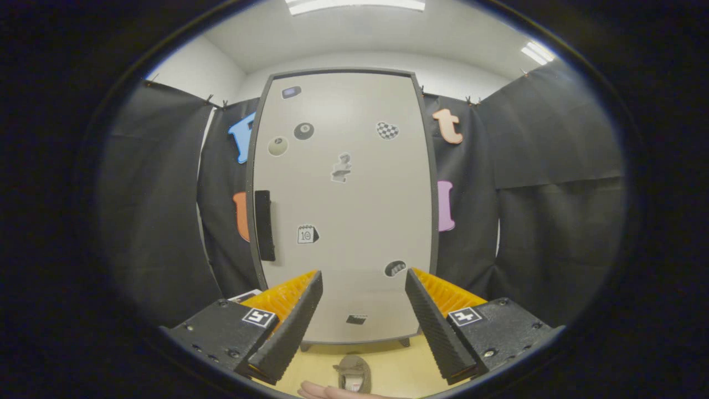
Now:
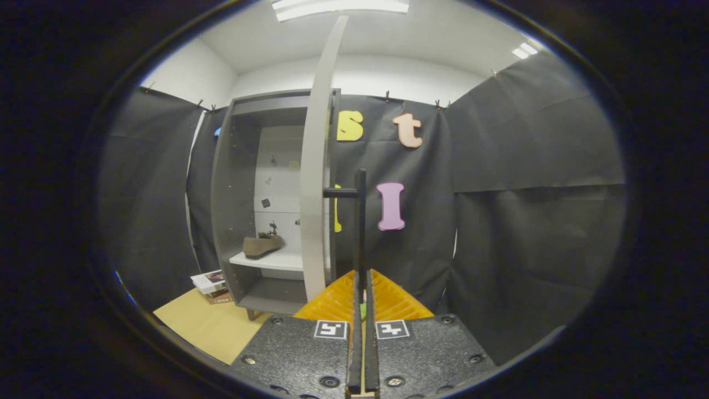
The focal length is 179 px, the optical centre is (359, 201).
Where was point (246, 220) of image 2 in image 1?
hidden
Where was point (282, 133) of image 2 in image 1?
hidden
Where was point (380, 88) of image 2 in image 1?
hidden
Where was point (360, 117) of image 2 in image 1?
hidden
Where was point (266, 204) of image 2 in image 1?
hidden
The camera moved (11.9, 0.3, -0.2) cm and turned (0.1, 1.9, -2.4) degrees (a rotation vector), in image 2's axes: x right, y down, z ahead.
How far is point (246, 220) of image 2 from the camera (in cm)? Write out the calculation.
Match in image 1: hidden, so can't triangulate
Estimated depth ~ 62.8 cm
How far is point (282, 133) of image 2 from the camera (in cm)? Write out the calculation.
Match in image 1: hidden, so can't triangulate
Estimated depth ~ 73.0 cm
